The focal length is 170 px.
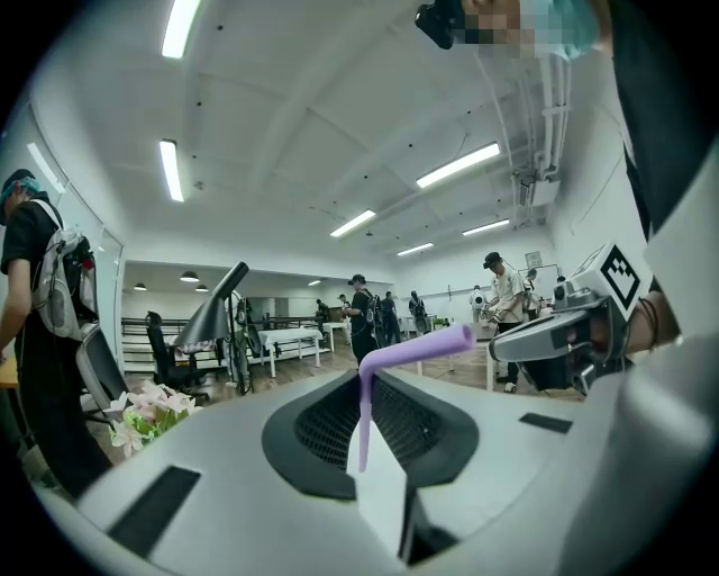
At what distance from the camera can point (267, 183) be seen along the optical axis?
2880 millimetres

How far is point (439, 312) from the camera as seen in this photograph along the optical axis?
5465 millimetres

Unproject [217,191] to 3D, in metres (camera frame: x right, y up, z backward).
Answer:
(-2.961, 1.975, -2.579)

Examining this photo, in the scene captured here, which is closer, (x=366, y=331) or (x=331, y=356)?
(x=366, y=331)

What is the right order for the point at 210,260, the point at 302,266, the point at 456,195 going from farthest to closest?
the point at 302,266
the point at 456,195
the point at 210,260

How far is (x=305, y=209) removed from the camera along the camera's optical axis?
3.86m

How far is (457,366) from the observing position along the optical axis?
257.0 cm

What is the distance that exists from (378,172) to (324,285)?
149.44 inches

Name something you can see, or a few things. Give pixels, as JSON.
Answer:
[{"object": "straw", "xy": [418, 349]}]

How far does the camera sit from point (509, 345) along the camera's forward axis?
0.14 meters

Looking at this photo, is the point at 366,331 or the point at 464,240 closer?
the point at 366,331

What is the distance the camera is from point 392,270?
6.32 meters

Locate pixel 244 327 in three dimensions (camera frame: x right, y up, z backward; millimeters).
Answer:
(-1669, -570, -2103)

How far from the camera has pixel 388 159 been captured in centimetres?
258.2

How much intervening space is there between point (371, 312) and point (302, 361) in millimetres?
2256

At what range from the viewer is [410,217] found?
14.003 ft

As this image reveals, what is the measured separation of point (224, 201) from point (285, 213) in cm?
149.2

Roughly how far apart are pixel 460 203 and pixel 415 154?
1.82m
